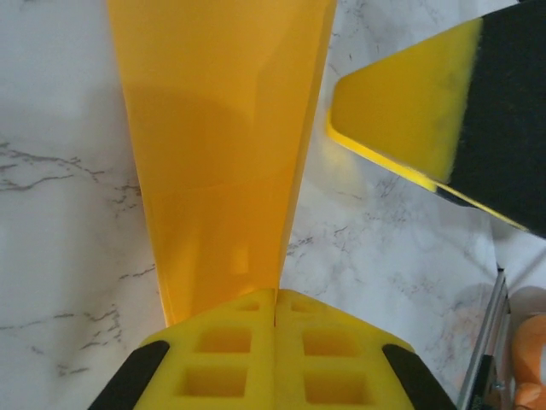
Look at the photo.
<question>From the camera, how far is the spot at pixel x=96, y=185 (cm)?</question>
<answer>8.4 centimeters</answer>
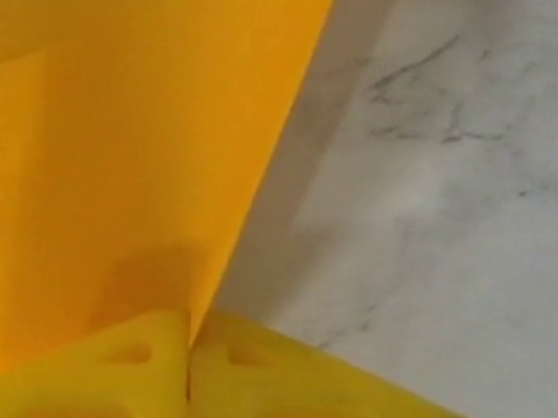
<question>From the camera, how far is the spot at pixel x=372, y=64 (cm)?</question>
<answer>10.1 centimeters</answer>
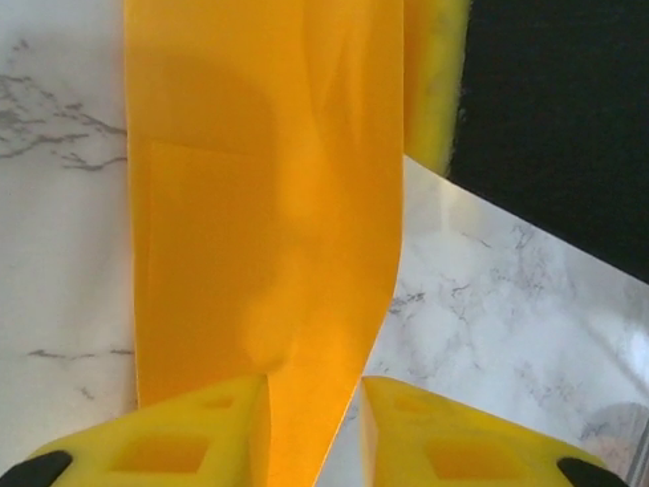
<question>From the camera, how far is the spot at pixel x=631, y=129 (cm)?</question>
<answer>6.6 centimeters</answer>
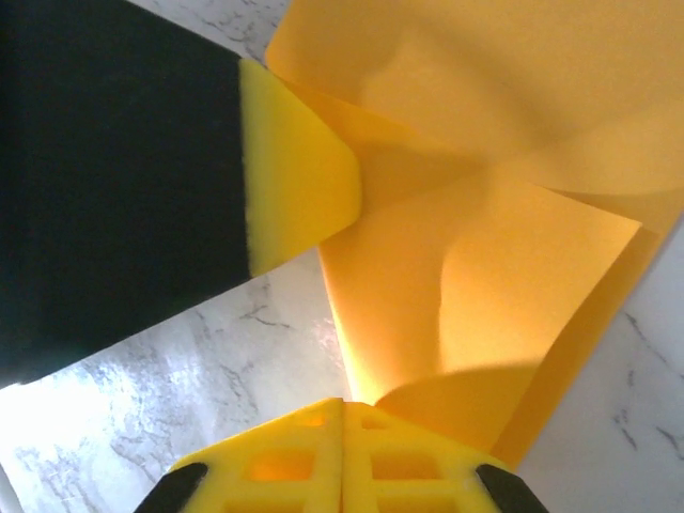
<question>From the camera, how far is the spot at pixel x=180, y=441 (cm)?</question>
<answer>13.9 centimeters</answer>
